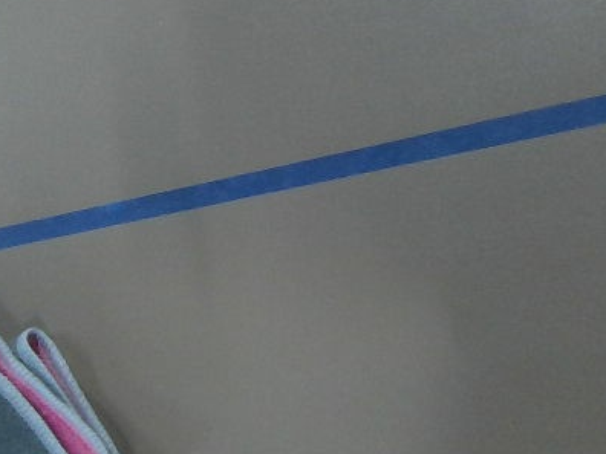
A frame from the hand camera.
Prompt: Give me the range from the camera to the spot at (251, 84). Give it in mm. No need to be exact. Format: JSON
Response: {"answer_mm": 296}

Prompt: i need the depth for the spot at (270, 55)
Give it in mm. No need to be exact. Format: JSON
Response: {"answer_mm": 293}

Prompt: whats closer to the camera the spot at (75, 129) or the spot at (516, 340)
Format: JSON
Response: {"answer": "spot at (516, 340)"}

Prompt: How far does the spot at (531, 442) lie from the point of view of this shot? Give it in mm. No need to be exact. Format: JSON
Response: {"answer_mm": 262}

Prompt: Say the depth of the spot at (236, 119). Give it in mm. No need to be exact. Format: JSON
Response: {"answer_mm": 298}

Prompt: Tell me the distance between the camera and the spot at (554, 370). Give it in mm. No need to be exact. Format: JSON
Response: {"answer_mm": 259}

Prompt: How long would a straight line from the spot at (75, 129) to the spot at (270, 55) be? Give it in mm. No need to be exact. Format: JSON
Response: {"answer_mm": 99}

